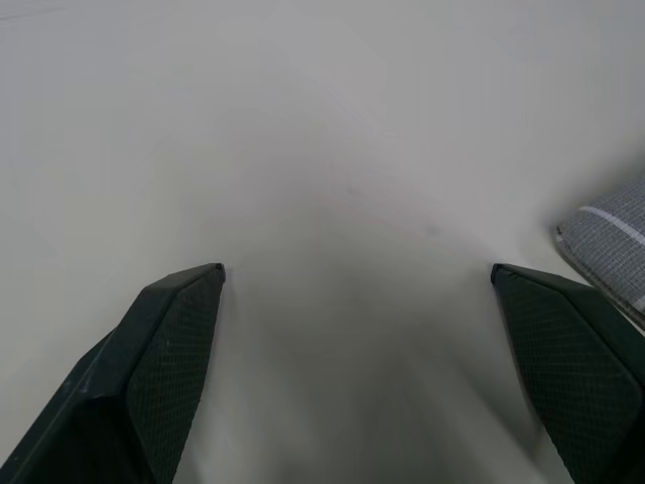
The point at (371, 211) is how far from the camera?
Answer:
113 millimetres.
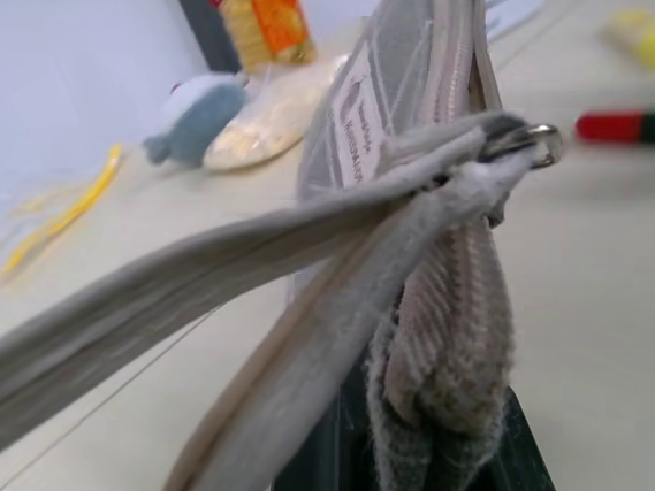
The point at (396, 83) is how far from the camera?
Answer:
106 millimetres.
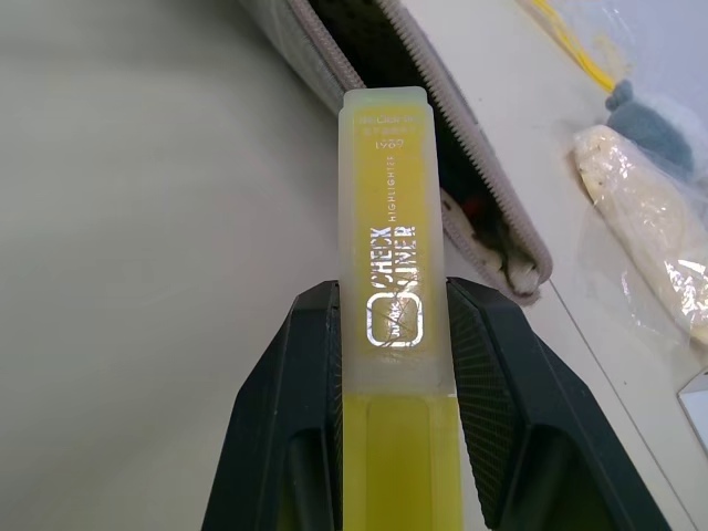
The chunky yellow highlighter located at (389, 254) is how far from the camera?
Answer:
98 millimetres.
